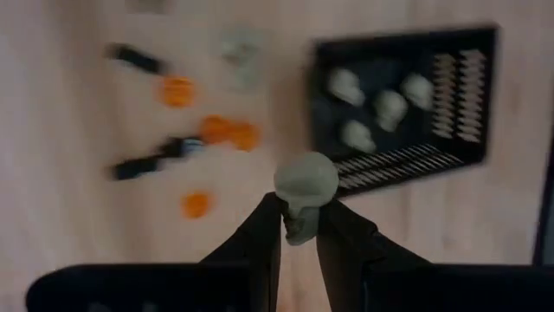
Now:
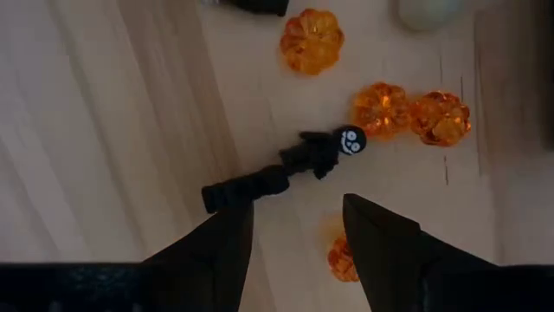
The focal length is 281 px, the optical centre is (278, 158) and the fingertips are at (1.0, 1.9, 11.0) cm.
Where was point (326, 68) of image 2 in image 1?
[187, 104]
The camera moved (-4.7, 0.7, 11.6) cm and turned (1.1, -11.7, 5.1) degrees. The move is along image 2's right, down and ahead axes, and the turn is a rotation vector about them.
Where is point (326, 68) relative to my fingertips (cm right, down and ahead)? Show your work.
Same point in image 1: (187, 104)
Lens distortion: small
Corrected for the turn = (187, 104) rotated by (-1.1, 11.7, -5.1) degrees = (243, 117)
Shift in x = 243 - 326 = -83 px
Pixels from centre = 243 - 278 = -35 px
Depth = (focal length * move right - pixels from centre * move ahead) / shift = (281 * (-4.7) - (-35) * 11.6) / (-83) = (-1320.7 - (-406)) / (-83) = -914.7 / (-83) = 11.0 cm
Right of the camera = (x - centre x) * depth / focal length = (326 - 278) * 11.0 / 281 = 1.9 cm
Down from the camera = (y - centre y) * depth / focal length = (68 - 158) * 11.0 / 281 = -3.5 cm
From the fingertips = (right, down, depth) - fingertips = (1.9, -3.5, 11.0) - (1.0, 1.9, 11.0) = (0.9, -5.4, 0.0) cm
Between the fingers? no
